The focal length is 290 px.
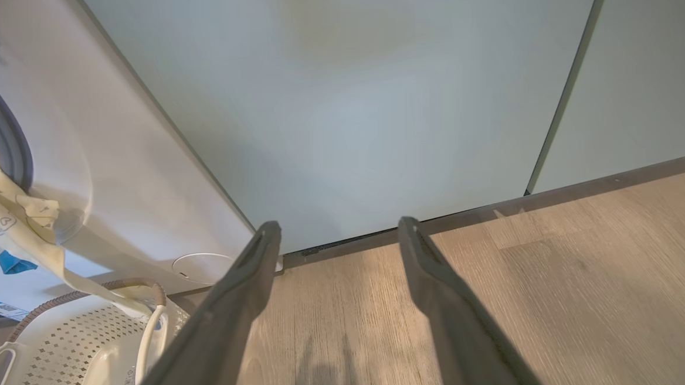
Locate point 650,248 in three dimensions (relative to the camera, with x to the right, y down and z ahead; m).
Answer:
(0.495, 0.091, 0.437)

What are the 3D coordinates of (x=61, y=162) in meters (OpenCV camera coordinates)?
(-0.315, -0.034, 0.303)

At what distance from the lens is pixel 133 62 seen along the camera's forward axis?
22.7 cm

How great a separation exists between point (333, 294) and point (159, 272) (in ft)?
0.97

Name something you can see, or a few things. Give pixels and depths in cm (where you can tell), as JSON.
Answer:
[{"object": "grey gasket", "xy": [7, 139]}, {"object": "white washing machine", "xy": [119, 157], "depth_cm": 29.2}, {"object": "basket", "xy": [72, 344], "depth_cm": 47.1}, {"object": "garment", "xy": [1, 215]}]

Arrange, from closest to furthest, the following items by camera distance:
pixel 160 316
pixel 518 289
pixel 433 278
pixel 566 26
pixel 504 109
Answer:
pixel 433 278, pixel 566 26, pixel 504 109, pixel 160 316, pixel 518 289

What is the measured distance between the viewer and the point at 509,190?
43.7 centimetres

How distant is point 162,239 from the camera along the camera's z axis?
0.41m

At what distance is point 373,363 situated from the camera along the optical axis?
41.9 centimetres

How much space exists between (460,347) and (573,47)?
1.141ft

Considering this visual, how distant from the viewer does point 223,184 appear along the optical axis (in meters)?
0.34

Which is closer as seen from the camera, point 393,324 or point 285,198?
point 285,198

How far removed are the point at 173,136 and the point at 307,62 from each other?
15.6 centimetres

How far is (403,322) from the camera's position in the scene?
0.45 meters

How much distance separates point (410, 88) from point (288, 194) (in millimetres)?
196

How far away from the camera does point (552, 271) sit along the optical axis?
0.46 m

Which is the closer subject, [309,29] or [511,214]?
[309,29]

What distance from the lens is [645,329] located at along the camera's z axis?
371mm
